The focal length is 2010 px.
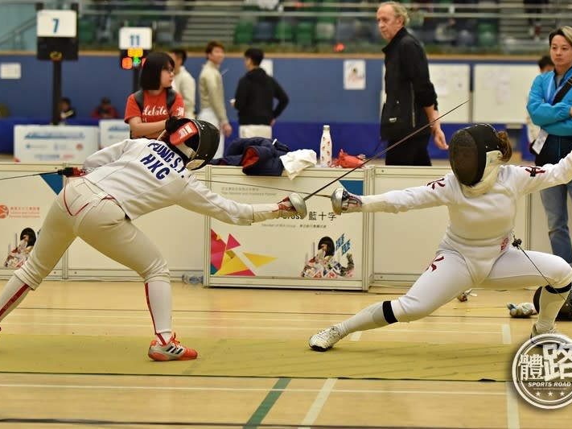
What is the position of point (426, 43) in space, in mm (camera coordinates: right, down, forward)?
(2849, -3467, 40655)

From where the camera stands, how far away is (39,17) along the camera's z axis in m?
28.9

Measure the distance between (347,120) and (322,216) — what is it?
2740cm

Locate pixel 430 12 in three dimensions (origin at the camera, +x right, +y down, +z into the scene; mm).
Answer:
(2915, -4065, 40443)

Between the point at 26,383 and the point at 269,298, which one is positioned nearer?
the point at 26,383

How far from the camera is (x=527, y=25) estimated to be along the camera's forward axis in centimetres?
4065

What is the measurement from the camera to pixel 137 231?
10464 millimetres

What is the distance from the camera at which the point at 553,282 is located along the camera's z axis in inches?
414

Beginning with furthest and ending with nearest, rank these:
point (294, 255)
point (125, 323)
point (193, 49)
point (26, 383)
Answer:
1. point (193, 49)
2. point (294, 255)
3. point (125, 323)
4. point (26, 383)

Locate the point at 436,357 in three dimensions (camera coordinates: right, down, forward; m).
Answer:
(0.79, 0.76, 10.61)

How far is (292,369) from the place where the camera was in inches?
392

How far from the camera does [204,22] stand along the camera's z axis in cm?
4124

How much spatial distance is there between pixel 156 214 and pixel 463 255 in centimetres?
572

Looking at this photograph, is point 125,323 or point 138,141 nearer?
point 138,141

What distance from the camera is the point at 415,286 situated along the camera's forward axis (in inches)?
412

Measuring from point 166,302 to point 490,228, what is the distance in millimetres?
1704

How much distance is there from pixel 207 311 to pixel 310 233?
201cm

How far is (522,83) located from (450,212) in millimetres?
30775

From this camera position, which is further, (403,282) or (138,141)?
(403,282)

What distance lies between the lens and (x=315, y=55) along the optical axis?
4181 cm

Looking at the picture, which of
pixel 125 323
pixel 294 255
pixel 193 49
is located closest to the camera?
pixel 125 323

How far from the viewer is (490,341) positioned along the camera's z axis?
11.6m

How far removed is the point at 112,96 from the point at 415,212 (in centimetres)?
2793
